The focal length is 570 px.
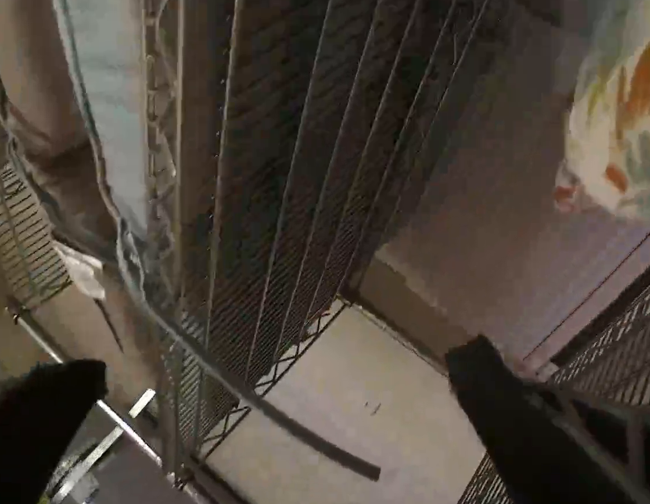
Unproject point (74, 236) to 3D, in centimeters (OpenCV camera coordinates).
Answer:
(-23.7, -1.4, 51.5)

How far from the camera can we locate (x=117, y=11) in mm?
256

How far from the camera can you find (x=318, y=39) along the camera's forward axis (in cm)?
37.7

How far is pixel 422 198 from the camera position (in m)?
1.012

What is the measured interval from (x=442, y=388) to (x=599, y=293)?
39.2 centimetres

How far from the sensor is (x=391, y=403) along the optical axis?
133.0 cm

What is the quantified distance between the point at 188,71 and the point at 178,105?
0.061 ft

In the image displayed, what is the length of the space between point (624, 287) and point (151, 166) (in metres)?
0.802

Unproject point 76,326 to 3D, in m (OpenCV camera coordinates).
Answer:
(-1.196, 0.370, 2.639)

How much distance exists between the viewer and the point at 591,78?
0.248m

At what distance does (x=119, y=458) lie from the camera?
2.357m

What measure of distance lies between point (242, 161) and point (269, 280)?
25.0 centimetres

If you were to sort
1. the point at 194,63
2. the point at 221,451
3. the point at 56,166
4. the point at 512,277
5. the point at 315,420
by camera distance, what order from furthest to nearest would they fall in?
the point at 221,451 → the point at 315,420 → the point at 512,277 → the point at 56,166 → the point at 194,63

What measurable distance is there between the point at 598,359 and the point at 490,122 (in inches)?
15.91

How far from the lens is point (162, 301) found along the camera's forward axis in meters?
0.406

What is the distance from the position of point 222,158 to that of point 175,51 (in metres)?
0.115

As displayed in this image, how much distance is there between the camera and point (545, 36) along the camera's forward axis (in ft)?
2.331

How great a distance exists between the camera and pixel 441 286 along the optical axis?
112.5 cm

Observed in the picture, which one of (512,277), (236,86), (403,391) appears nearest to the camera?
(236,86)

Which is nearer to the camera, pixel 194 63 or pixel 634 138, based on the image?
pixel 634 138

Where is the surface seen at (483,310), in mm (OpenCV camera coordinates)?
(305, 112, 1096)

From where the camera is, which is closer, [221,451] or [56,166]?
[56,166]

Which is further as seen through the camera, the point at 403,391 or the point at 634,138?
the point at 403,391
